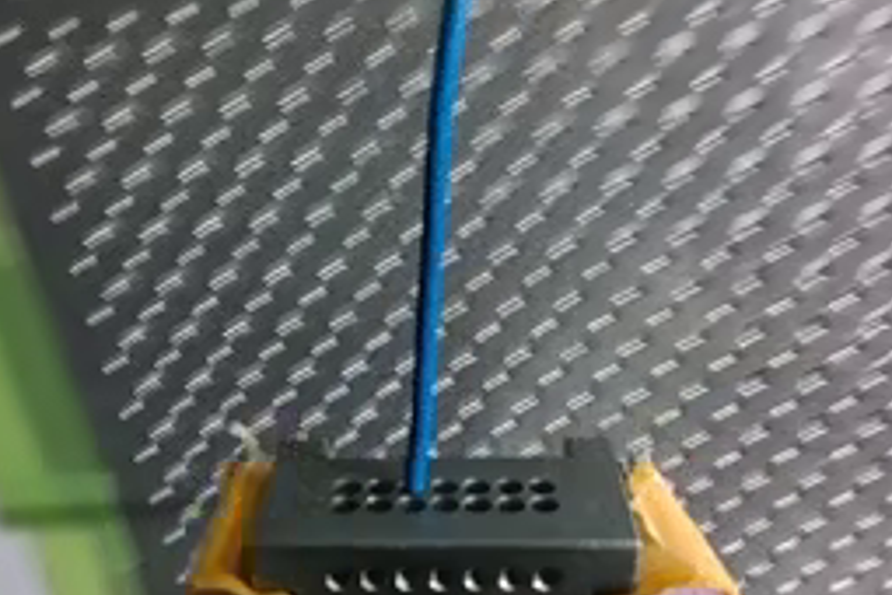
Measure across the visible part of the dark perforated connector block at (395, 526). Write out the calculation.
Physical span ≈ 4.0 cm
Endpoints: (257, 526), (631, 526)
Apparent span = 631 − 257 = 374 px
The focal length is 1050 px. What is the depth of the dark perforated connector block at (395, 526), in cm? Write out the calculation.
Distance from the camera = focal length × physical span ÷ apparent span = 1050 × 4.0 ÷ 374 = 11.2 cm
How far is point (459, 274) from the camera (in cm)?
36.4
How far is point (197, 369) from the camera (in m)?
0.391
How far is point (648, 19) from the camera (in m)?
0.321
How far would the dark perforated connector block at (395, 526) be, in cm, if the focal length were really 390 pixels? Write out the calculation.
Distance from the camera = focal length × physical span ÷ apparent span = 390 × 4.0 ÷ 374 = 4.2 cm
